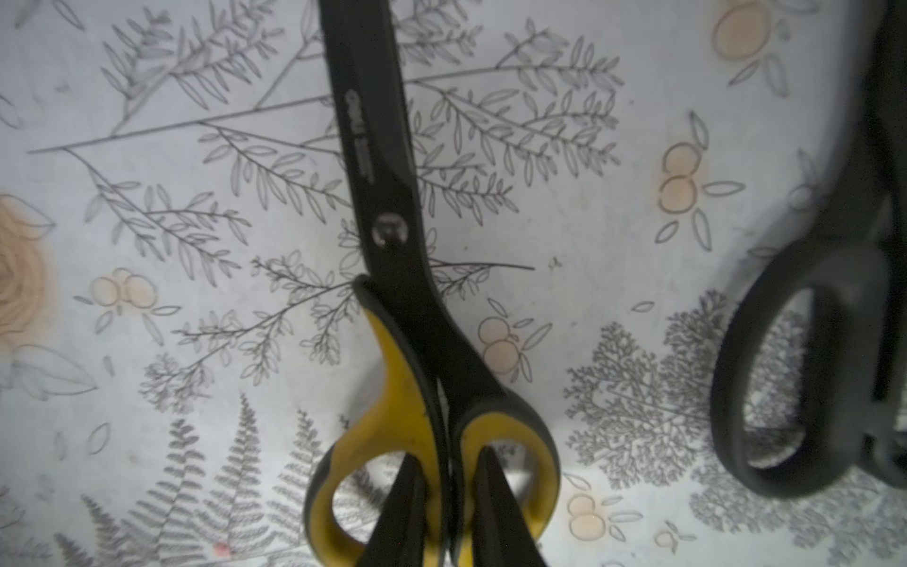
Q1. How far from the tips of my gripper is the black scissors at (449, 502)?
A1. 0.012 m

